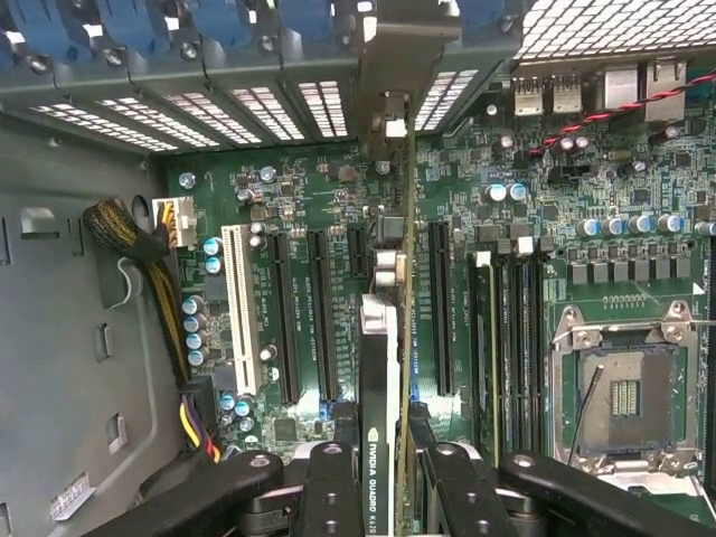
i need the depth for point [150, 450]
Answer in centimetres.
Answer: 20.4 cm
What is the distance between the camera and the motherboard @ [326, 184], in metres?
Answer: 0.224 m
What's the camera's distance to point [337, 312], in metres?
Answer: 0.231 m
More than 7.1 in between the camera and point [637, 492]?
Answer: Yes
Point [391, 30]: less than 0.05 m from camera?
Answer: No
